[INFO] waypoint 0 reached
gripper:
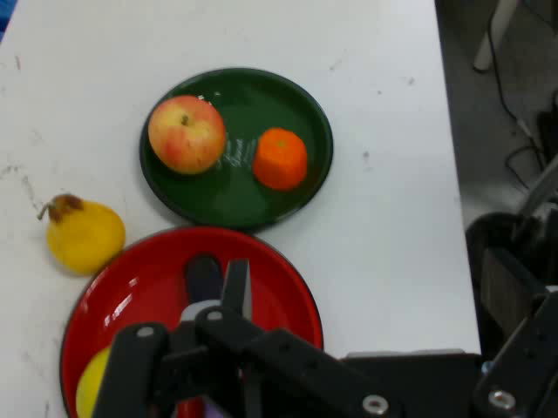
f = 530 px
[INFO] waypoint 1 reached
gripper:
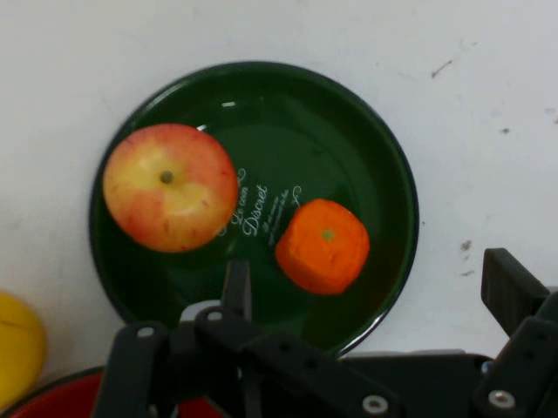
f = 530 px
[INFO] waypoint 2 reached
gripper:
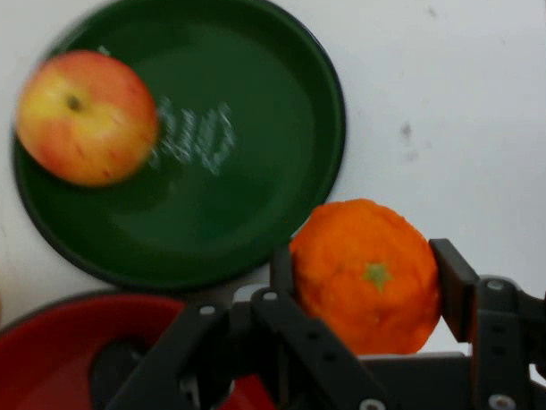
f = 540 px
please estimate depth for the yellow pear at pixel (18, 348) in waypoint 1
30.7 cm
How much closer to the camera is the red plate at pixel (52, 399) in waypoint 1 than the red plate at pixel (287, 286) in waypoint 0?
21.5 cm
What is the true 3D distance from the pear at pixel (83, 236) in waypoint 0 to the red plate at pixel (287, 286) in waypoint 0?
20.4 cm
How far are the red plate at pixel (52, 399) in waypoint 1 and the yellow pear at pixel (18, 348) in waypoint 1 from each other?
3.6 cm
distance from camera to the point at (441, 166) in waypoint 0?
63.4 cm
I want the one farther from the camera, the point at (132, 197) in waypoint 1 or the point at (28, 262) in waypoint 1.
the point at (28, 262) in waypoint 1
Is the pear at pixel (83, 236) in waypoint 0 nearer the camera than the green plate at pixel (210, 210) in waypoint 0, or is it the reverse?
the pear
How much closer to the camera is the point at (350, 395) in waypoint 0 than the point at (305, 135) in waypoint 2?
28.2 cm
